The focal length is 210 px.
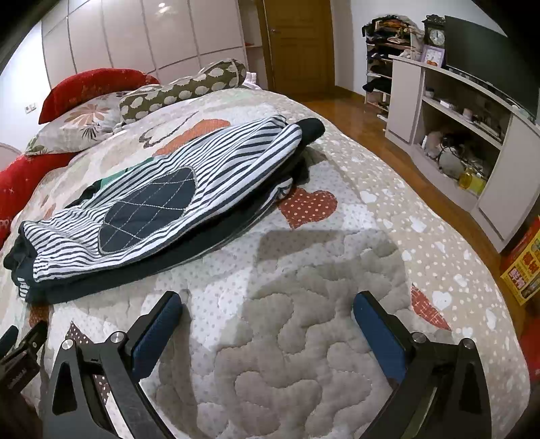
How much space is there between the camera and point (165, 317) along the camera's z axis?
3.33 inches

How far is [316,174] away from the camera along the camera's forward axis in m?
0.174

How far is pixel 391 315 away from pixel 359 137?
163.5 centimetres

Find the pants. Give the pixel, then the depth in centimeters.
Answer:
[152, 209], 14.9 centimeters

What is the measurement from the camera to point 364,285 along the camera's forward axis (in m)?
0.105

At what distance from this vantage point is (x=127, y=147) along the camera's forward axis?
0.316m

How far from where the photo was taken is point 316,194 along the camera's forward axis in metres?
0.157

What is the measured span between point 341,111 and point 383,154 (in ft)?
3.083

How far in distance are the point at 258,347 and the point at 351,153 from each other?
0.207 meters

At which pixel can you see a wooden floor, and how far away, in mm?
[370, 131], 1432 mm

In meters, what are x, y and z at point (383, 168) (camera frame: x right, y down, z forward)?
(0.128, -0.070, 0.193)

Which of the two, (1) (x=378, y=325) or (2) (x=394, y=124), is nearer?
(1) (x=378, y=325)

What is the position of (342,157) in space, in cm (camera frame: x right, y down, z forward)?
(7.8, -7.7, 19.3)

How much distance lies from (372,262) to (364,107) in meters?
2.490

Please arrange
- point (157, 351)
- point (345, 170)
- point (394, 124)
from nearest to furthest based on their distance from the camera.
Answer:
point (157, 351) → point (345, 170) → point (394, 124)

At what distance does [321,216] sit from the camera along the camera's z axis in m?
0.141

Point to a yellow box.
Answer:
(527, 266)

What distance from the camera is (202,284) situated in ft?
0.379

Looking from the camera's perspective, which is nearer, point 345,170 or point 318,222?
point 318,222

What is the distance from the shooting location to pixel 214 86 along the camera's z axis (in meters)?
0.491
